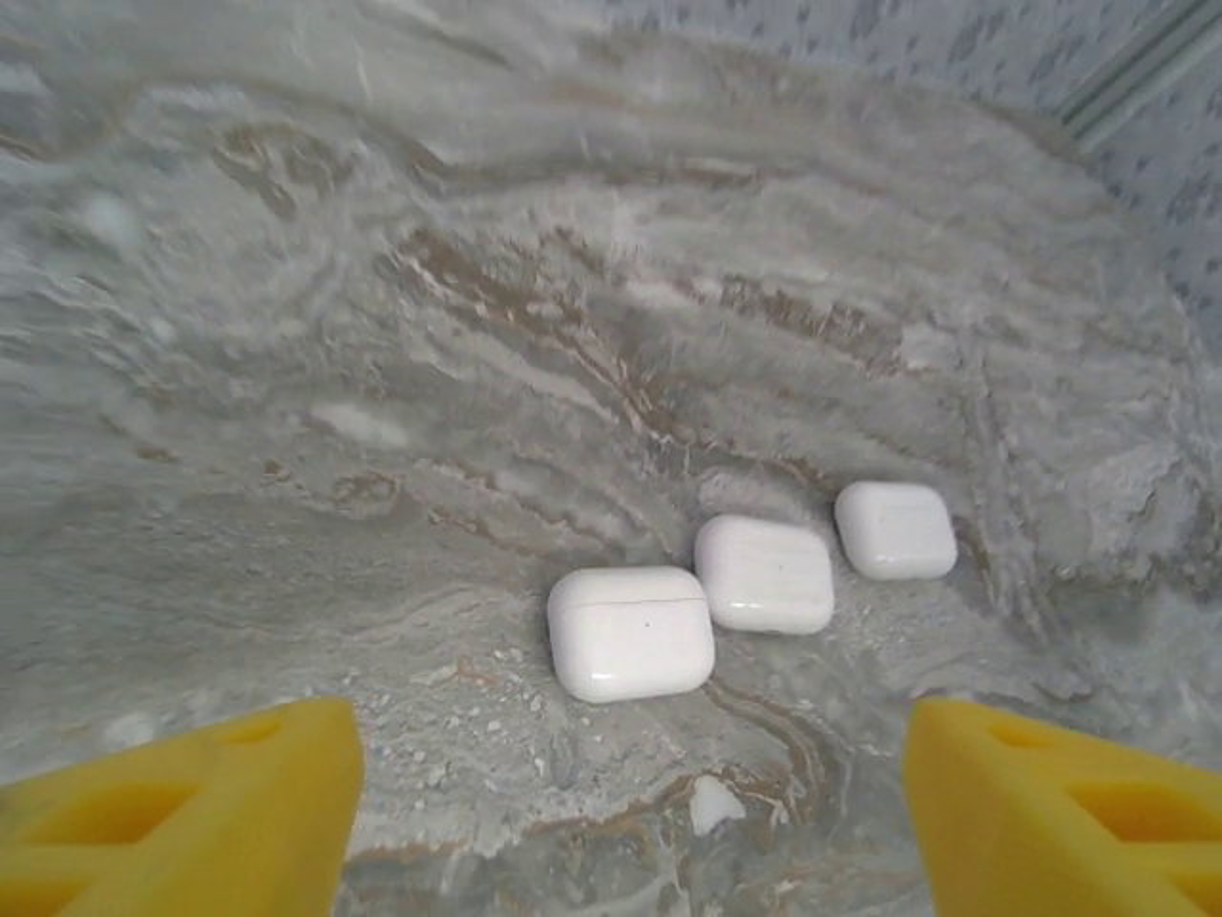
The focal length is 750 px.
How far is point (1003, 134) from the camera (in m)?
0.61
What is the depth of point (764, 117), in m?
0.46
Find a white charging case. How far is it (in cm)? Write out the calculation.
Location: (631, 629)
Opposite edges: (624, 569), (638, 698)
Size in the image = √((638 - 624)² + (698 - 569)²) = 130 px
Actual size ≈ 4.3 cm
Depth = focal length · actual size / size in the image = 750 · 4.3 / 130 = 24.8 cm
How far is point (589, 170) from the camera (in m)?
0.37
